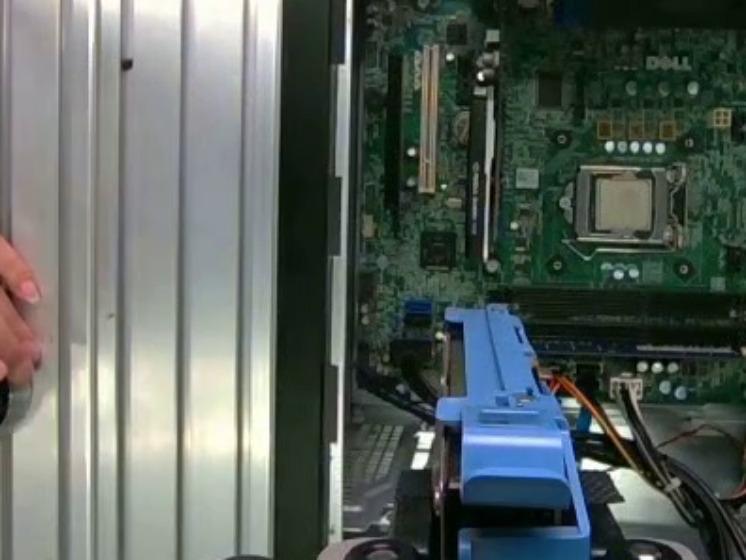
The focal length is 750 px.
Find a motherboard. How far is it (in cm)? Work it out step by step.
Location: (566, 174)
Endpoints: (547, 369), (576, 29)
Size in the image = √((576 − 547)² + (369 − 29)²) = 341 px
Real size ≈ 20.3 cm
Depth = focal length × real size ÷ size in the image = 750 × 20.3 ÷ 341 = 44.6 cm
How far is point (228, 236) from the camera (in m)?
0.48
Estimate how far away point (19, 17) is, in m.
0.48
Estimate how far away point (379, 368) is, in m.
0.45
